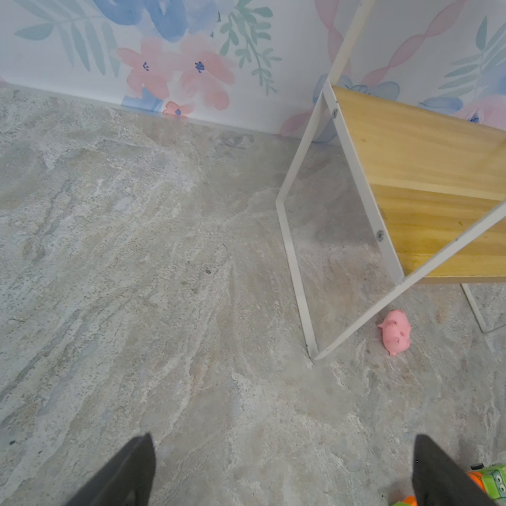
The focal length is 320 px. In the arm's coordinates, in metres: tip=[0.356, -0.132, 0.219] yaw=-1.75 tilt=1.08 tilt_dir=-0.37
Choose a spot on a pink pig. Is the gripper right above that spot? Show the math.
Pink pig: at (394, 326)
Spot straight below the gripper: (192, 481)
Offset right in the picture ≈ 0.207 m
Offset up in the picture ≈ 0.142 m
Picture right, in the arm's axes = (cos(yaw), sin(yaw)) = (cos(-1.75), sin(-1.75)) = (-0.178, -0.984)
Picture up, in the arm's axes = (-sin(yaw), cos(yaw)) = (0.984, -0.178)
Move = offset right · picture right + offset up · picture up = 0.207 · (-0.178, -0.984) + 0.142 · (0.984, -0.178) = (0.103, -0.229) m
Goal = tip + move = (0.356, -0.132) + (0.103, -0.229) = (0.459, -0.361) m
Length of the move = √(0.103² + (-0.229)²) = 0.251 m
Lined up (within 0.02 m)? 0.251 ≥ 0.02, so no
